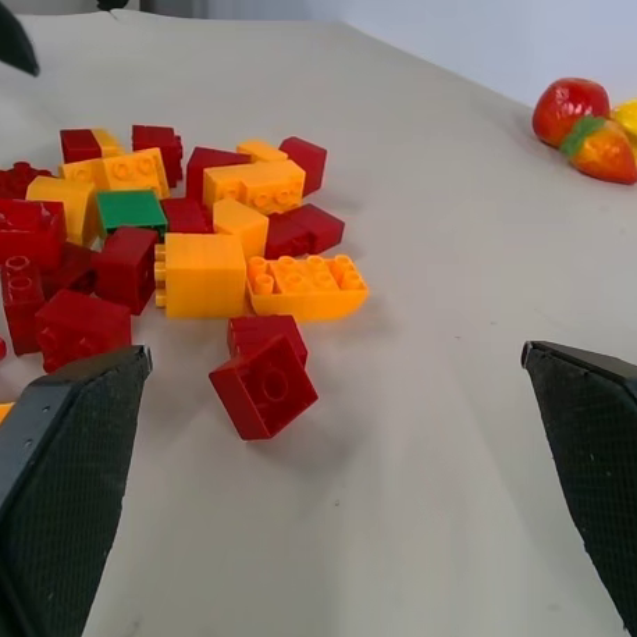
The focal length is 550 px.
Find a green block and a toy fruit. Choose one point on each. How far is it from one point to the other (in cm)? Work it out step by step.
Green block: at (130, 207), depth ~ 28.2 cm
Toy fruit: at (616, 128), depth ~ 51.1 cm
Gap across the image ~ 39.9 cm
Depth gap = 51.1 - 28.2 = 22.9 cm
Total distance = sqrt(gap across the image**2 + depth gap**2) = sqrt(39.9**2 + 22.9**2) = 46.0 cm
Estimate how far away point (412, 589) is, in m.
0.18
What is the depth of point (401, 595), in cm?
17.9
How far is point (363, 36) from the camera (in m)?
0.83
